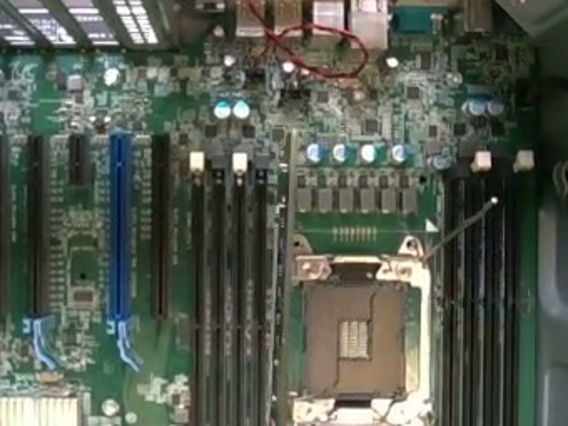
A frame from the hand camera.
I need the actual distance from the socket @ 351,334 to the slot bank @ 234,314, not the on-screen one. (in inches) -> About 2.3 in apart.
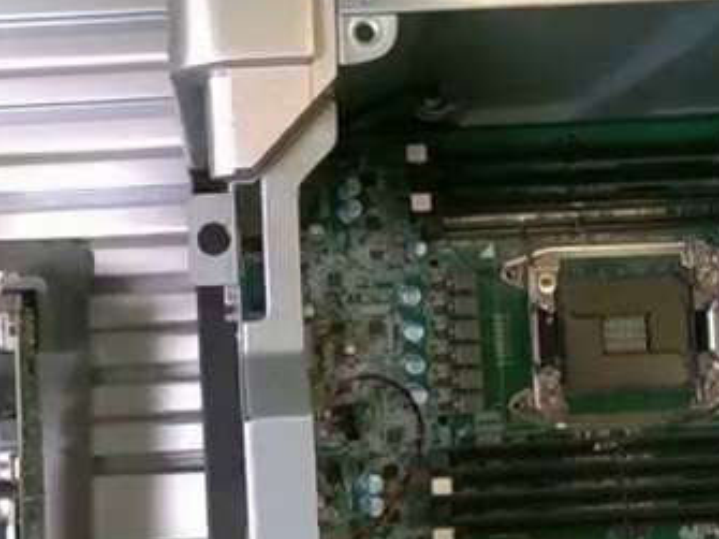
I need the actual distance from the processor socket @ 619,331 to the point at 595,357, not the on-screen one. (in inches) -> About 0.6 in apart.
